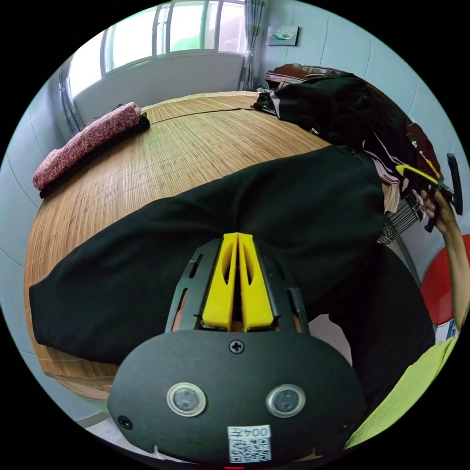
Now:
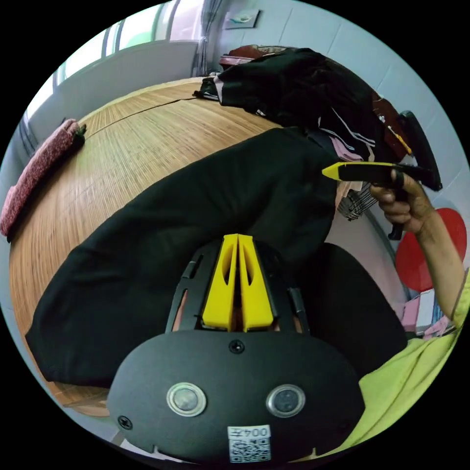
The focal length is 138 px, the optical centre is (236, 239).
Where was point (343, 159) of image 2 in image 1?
[384, 180]
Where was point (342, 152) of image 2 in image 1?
[383, 173]
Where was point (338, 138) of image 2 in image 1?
[378, 160]
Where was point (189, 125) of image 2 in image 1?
[259, 131]
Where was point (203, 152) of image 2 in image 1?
[279, 155]
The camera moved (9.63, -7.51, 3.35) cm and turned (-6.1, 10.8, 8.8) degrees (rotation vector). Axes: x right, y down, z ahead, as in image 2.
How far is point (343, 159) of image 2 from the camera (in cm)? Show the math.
In image 1: (384, 180)
Lens distortion: too large to triangulate
Depth by eye ≈ 41.4 cm
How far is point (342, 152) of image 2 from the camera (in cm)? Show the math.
In image 1: (383, 173)
Lens distortion: too large to triangulate
Depth by eye ≈ 41.1 cm
